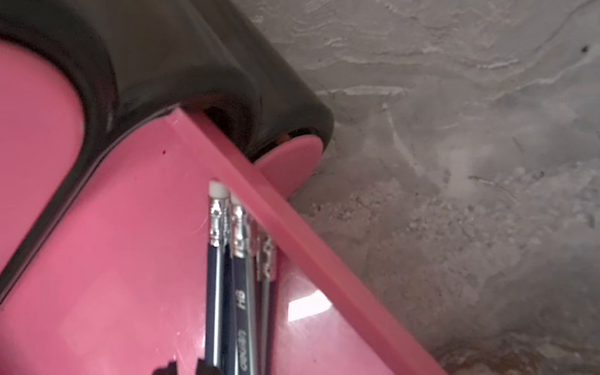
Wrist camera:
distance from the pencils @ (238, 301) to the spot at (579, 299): 11.0 centimetres
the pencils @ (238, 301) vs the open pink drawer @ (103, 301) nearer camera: the pencils
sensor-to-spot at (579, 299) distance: 16.1 centimetres
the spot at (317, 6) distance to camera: 19.7 centimetres
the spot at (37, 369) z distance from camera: 16.7 centimetres
